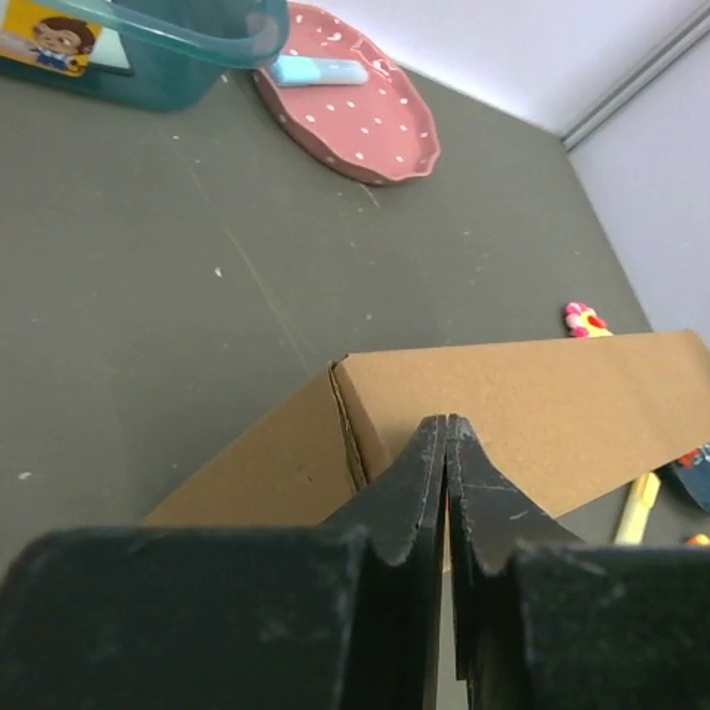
- At what distance from the camera does the box near [579, 414] appear? (in cm)
- 20.6 cm
- Is the box near [579, 414] within 3 cm of the gripper's line of approach? Return a boolean.
- false
